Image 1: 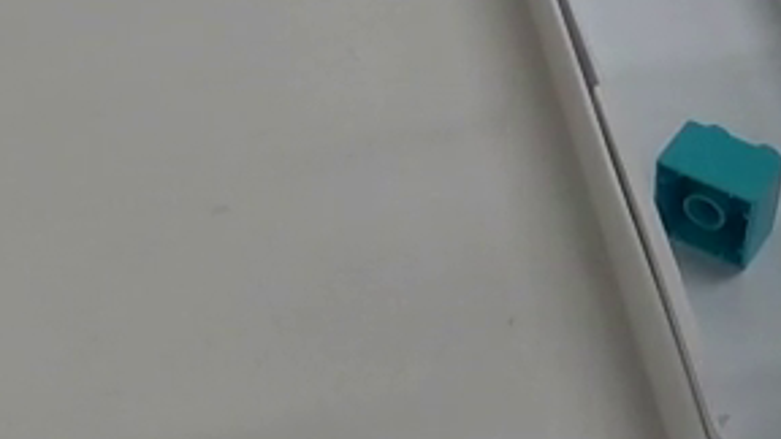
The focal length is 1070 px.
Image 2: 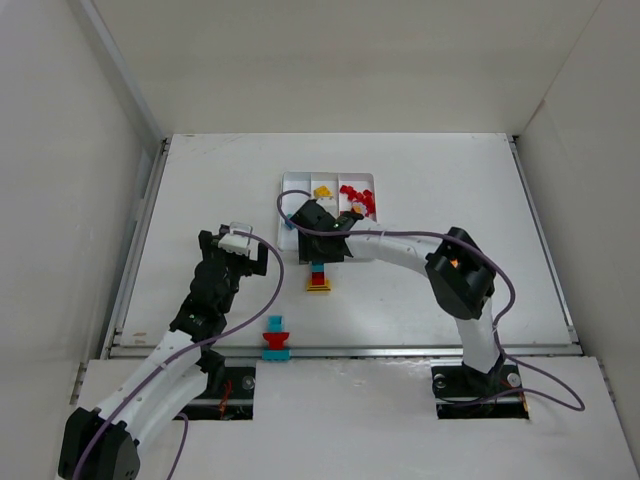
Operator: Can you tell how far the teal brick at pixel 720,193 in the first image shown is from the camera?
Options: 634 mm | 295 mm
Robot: 295 mm
